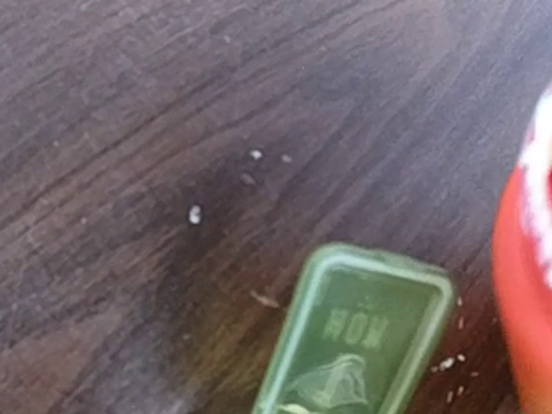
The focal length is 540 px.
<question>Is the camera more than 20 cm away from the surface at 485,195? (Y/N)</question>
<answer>N</answer>
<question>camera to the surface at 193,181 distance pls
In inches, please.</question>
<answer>4.8</answer>
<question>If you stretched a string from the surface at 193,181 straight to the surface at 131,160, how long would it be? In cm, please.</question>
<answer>1.5</answer>
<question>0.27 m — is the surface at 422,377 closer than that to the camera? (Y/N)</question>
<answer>Y</answer>
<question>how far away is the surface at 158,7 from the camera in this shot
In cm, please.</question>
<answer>13.3</answer>
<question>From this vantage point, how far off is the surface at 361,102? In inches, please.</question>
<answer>5.7</answer>
